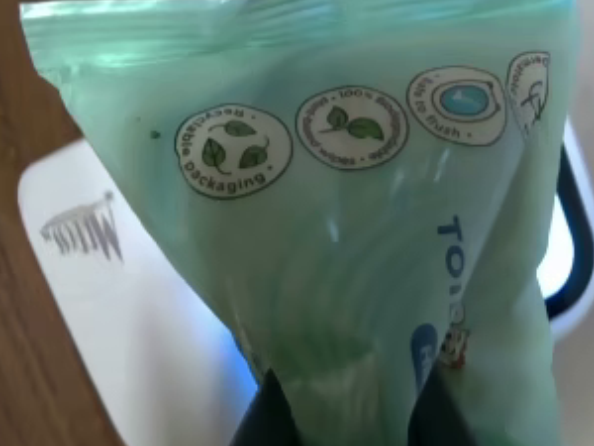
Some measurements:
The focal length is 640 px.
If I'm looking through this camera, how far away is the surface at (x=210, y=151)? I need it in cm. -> ~8.8 centimeters
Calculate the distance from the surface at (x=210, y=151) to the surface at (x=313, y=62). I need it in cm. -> ~2.1 centimeters
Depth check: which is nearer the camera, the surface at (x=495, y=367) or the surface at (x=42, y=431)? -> the surface at (x=495, y=367)
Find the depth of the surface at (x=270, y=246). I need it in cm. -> ~8.4 centimeters
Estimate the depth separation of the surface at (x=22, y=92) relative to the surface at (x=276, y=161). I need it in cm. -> ~8.8 centimeters
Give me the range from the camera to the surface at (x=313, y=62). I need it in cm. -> ~9.4 centimeters
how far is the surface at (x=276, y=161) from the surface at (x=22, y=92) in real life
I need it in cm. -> ~11.6 centimeters
